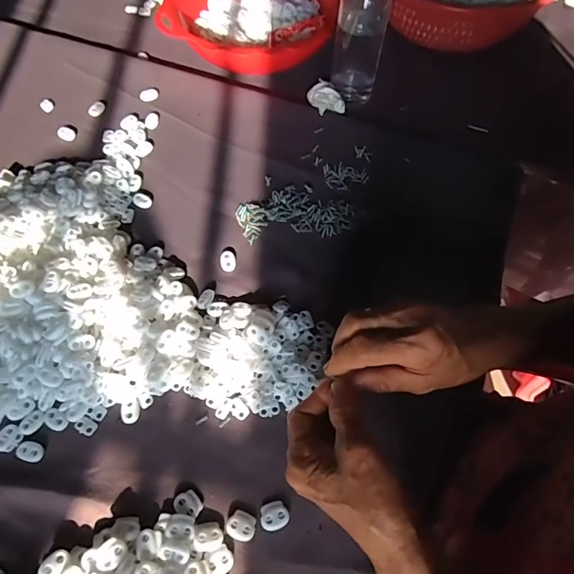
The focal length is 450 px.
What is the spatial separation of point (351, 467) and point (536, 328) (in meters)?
0.182

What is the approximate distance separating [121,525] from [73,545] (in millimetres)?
40

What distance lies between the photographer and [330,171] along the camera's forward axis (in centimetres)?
52.6

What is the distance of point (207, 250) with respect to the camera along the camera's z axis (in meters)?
0.471

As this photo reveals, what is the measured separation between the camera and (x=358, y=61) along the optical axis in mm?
600

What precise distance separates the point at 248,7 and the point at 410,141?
0.332 metres

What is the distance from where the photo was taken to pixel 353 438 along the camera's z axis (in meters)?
0.278

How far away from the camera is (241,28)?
64.9cm

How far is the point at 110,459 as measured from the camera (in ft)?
1.222

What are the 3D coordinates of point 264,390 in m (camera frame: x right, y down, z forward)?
(-0.020, 0.092, 0.395)

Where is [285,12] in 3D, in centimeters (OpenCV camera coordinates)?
(-0.3, -39.1, 65.1)

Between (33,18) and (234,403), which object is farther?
(33,18)

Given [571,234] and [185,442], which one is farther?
[571,234]

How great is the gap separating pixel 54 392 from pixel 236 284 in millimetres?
191

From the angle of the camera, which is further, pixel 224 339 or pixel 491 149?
pixel 491 149

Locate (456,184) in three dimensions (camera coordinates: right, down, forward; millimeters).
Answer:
(201, -122, 540)

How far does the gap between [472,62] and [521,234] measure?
252 millimetres

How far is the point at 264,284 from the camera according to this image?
0.453 metres

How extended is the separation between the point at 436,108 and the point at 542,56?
0.643ft

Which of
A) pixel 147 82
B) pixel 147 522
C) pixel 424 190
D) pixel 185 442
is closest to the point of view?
pixel 147 522

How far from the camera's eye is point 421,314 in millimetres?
300

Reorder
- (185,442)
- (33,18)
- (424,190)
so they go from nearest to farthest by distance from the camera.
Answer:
(185,442)
(424,190)
(33,18)

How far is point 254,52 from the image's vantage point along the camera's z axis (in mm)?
544
